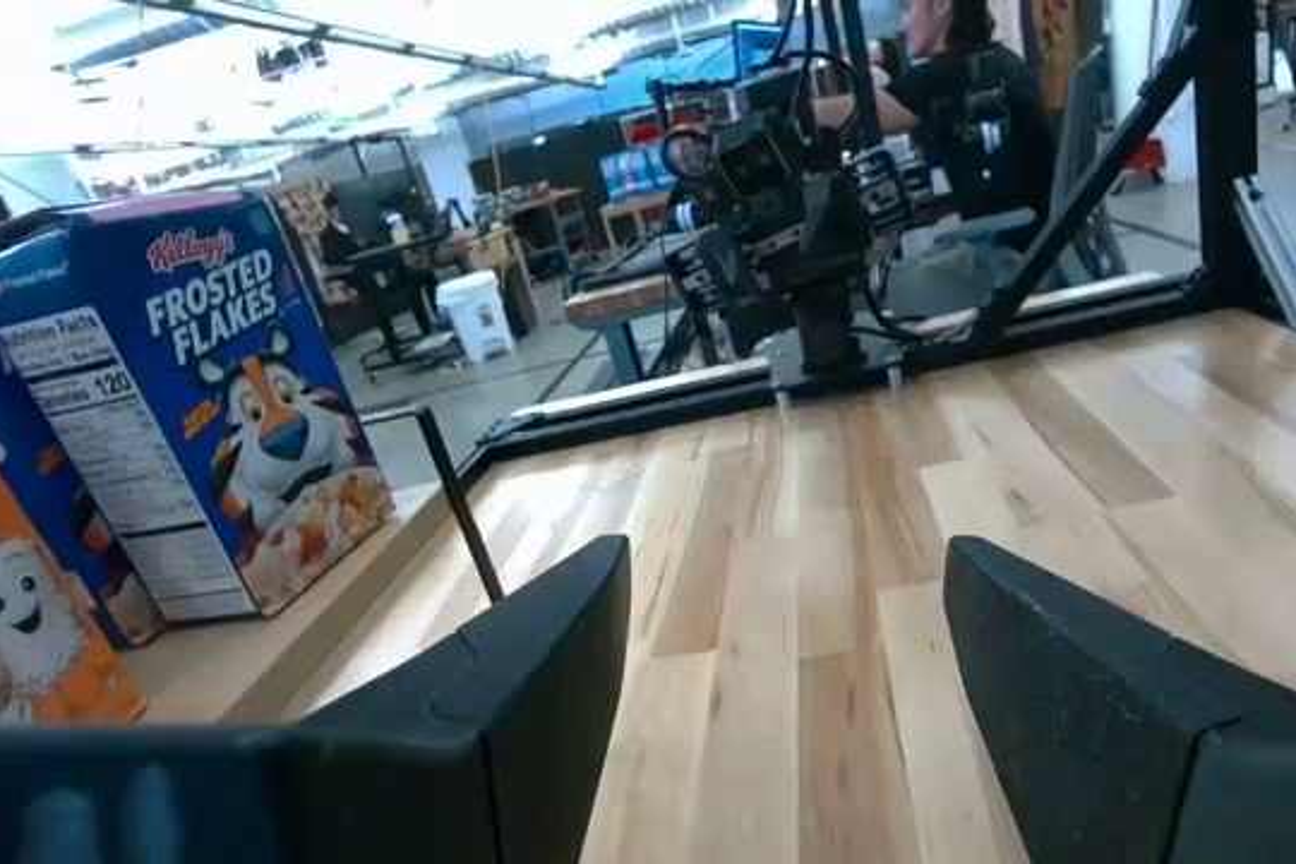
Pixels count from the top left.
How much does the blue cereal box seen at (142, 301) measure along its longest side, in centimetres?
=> 12.3 centimeters
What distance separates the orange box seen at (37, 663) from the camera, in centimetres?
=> 17.5 centimeters
